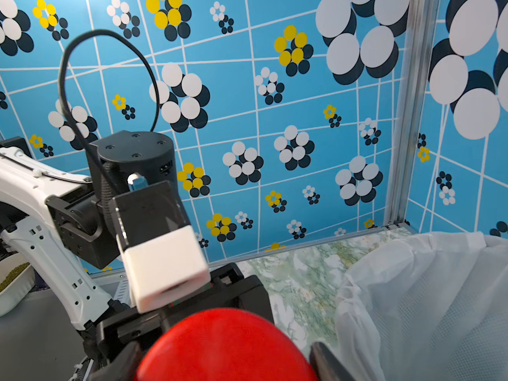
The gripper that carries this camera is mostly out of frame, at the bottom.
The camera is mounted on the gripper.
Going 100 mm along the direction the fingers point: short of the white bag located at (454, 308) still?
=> yes
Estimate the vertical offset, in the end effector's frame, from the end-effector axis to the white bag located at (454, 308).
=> down 140 mm
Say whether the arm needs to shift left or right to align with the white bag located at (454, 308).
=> right
